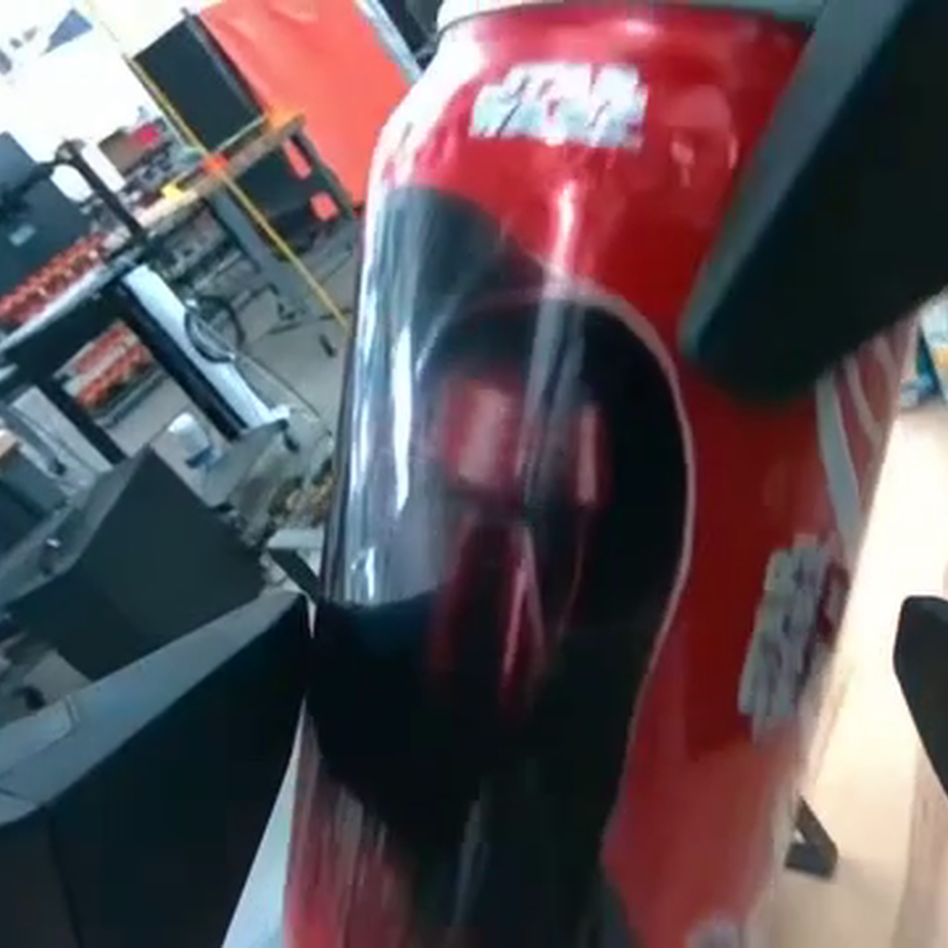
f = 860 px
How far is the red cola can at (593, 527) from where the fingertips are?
approx. 0.033 meters
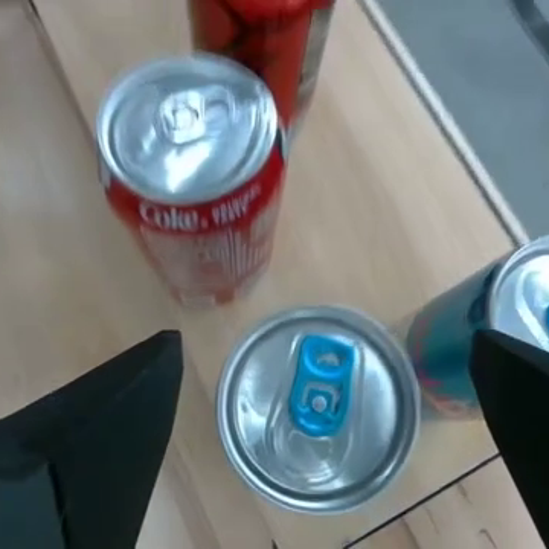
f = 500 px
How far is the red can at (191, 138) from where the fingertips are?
approx. 0.084 meters
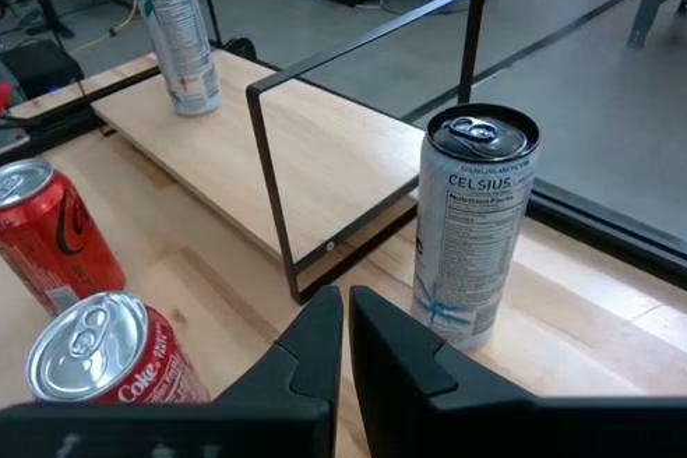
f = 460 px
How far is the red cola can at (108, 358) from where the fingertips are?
approx. 0.131 meters
